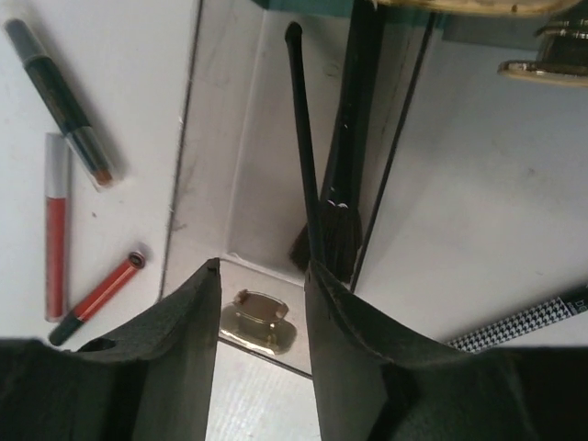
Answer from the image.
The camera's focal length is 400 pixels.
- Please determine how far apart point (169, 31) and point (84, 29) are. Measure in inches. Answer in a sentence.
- Measured in 3D, the distance from point (169, 31) to point (84, 29) is 2.2 in.
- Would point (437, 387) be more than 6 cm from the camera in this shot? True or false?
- false
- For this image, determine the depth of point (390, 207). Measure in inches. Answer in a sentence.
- Relative to the camera, point (390, 207) sits at a depth of 7.7 in.
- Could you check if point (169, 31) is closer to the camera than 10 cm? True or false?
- false
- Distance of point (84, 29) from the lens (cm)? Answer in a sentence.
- Looking through the camera, point (84, 29) is about 21.9 cm away.
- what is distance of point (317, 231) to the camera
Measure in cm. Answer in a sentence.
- The camera is separated from point (317, 231) by 16.7 cm.
